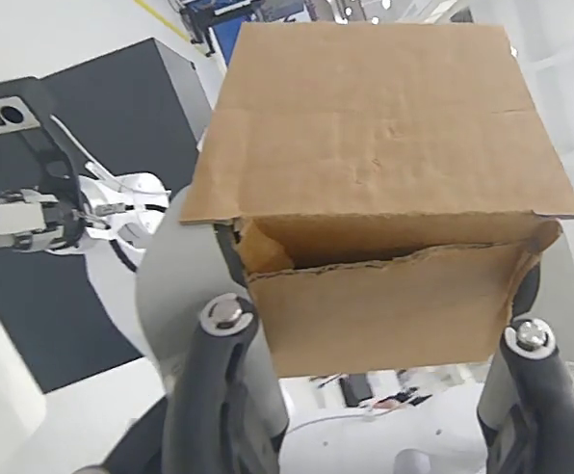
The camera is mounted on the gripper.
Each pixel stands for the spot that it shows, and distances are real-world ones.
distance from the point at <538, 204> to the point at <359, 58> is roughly 3in
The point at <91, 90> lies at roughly 47in from the camera.
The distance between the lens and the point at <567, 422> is 3in.
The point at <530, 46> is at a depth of 295in.
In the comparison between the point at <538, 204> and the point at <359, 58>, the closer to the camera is the point at <538, 204>.
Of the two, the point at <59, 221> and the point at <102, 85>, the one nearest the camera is the point at <59, 221>.
